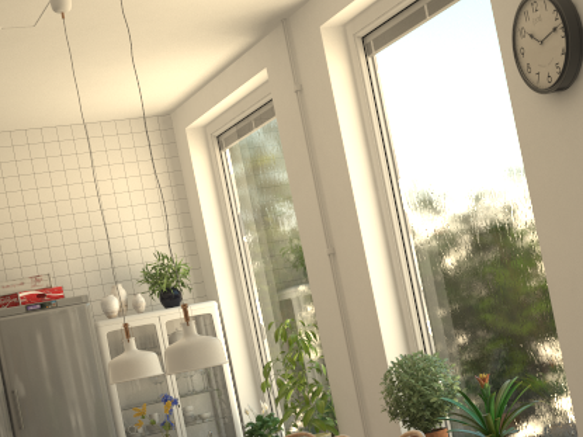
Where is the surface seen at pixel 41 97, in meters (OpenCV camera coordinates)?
(-1.42, -0.69, 7.48)

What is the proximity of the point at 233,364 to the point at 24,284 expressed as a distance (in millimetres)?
1448

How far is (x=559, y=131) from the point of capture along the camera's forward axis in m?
4.52

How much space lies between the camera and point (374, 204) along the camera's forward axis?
6.25 m

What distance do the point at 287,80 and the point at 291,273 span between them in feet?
4.40

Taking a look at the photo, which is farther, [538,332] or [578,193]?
[538,332]

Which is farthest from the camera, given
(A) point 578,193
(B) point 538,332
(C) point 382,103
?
(C) point 382,103

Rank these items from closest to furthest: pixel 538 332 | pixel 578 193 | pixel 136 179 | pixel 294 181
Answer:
1. pixel 578 193
2. pixel 538 332
3. pixel 294 181
4. pixel 136 179

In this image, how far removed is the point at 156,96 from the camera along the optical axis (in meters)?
7.99

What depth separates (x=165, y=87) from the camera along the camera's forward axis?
7.80m

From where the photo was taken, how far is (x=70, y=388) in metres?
7.62

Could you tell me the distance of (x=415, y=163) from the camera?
19.5 ft

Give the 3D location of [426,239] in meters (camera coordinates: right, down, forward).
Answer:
(0.64, 0.10, 5.94)

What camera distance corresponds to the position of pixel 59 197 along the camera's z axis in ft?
27.3

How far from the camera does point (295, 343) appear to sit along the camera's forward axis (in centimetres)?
768

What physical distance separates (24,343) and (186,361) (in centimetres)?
336

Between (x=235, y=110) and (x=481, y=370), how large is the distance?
2.93 m

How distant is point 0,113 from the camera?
7.70 meters

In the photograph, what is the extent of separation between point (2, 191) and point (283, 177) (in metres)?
1.90

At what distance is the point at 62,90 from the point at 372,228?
220 cm

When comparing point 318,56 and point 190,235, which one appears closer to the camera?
point 318,56

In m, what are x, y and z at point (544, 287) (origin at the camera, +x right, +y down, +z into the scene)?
(1.04, 0.28, 5.06)

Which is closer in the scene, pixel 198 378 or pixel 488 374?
pixel 488 374
